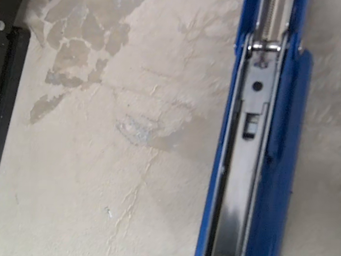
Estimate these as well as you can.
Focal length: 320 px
Operator: Is the blue stapler seen at column 247, row 182 nearer than 170 millimeters to the camera or not? Answer yes or no.
Robot: Yes
Operator: which is nearer, the spot at column 7, row 65 or the spot at column 97, row 216
Robot: The spot at column 97, row 216
Operator: What's the straight distance from the spot at column 335, row 216 over to the blue stapler seen at column 247, row 182 (millimetres)?
Robot: Approx. 41 millimeters
Operator: Work out whether the spot at column 190, row 114 or the spot at column 335, row 216 is the more distant one.
Robot: The spot at column 190, row 114
Operator: So how far away from us is the spot at column 218, row 70 in this picture (millimetres)?
Robot: Approx. 170 millimeters
Operator: From this vantage point, how far off is the spot at column 27, row 202 (millimetres)?
Robot: Approx. 211 millimeters
